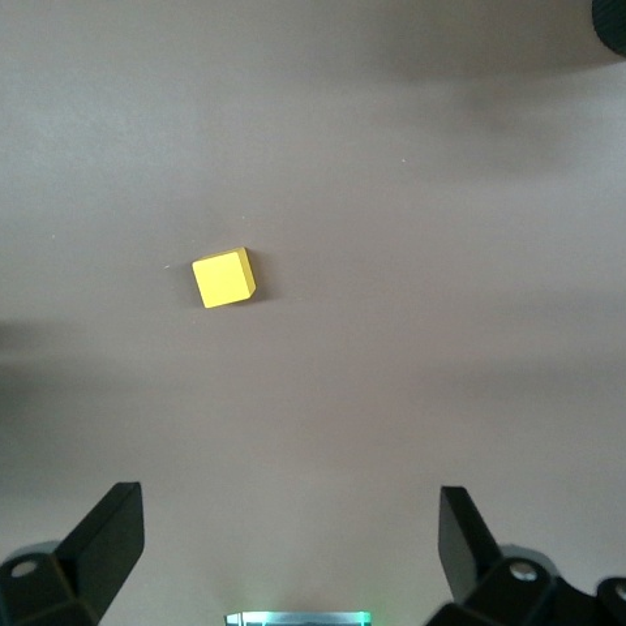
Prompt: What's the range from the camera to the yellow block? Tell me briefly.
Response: Close to 51.4 centimeters.

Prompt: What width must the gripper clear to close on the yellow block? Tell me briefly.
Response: Just about 5.8 centimeters.

